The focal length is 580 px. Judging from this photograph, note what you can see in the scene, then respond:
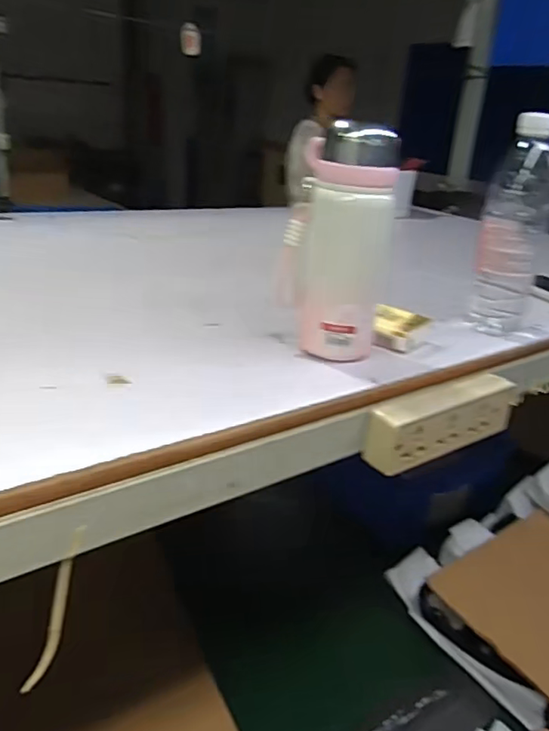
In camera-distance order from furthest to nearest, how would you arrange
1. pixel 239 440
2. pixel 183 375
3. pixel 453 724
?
pixel 453 724, pixel 183 375, pixel 239 440

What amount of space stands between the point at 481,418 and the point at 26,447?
395 mm

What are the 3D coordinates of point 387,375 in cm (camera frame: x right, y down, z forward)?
(9.8, 0.8, 50.9)

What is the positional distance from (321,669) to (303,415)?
0.45 meters

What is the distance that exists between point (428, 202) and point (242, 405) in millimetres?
1470

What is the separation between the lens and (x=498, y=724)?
0.71 m

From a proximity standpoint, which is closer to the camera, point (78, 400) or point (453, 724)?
point (78, 400)

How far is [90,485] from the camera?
35.0 cm

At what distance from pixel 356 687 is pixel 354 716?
33 millimetres

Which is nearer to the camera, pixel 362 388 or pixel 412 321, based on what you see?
pixel 362 388

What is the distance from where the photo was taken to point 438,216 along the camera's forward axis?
5.259 ft

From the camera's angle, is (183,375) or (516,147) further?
(516,147)

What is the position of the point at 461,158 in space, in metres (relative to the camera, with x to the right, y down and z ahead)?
(0.581, -0.644, 1.797)

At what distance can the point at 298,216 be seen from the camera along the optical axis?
51.2 cm

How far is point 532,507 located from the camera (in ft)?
3.48

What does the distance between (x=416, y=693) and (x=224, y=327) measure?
53.8 centimetres

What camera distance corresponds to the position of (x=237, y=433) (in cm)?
41.1

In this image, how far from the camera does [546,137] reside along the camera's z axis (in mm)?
582

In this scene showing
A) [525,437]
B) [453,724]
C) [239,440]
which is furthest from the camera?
[525,437]

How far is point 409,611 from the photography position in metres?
0.86

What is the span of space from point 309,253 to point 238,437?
0.626 feet

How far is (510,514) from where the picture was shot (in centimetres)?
104.0

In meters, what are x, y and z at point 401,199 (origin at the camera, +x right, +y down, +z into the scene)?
(0.311, -0.408, 1.419)
